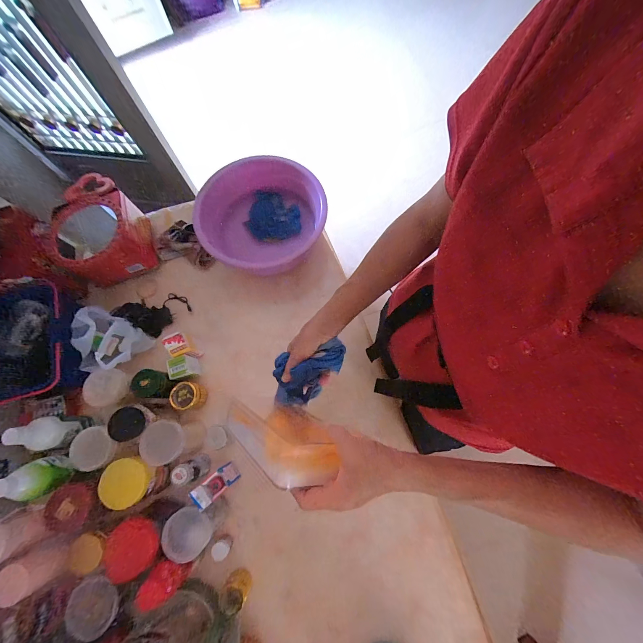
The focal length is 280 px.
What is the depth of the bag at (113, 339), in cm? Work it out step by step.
Edge pixels: (71, 340), (155, 340)
True size ~ 19.7 cm
Size in the image = 155 - 71 = 84 px
Distance = focal length * true size / size in the image = 280 * 19.7 / 84 = 65.7 cm
